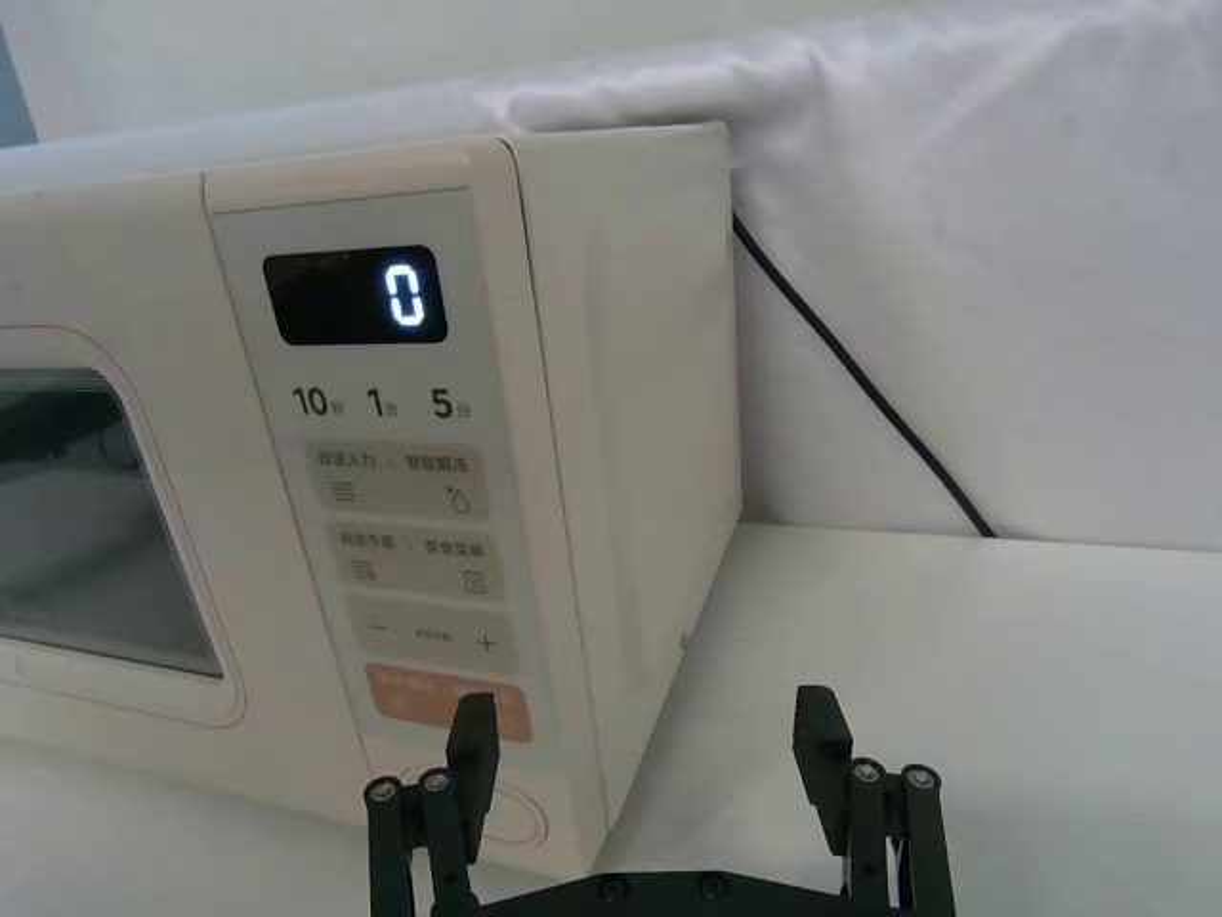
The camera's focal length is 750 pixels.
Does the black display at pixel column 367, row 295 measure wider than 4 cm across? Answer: Nope
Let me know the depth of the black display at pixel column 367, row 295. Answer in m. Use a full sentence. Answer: The black display at pixel column 367, row 295 sits 0.19 m from the camera.
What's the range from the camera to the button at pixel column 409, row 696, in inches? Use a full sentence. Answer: The camera is separated from the button at pixel column 409, row 696 by 10 in.
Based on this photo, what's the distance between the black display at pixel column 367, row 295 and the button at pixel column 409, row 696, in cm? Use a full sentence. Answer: The 3D distance between the black display at pixel column 367, row 295 and the button at pixel column 409, row 696 comes to 13 cm.
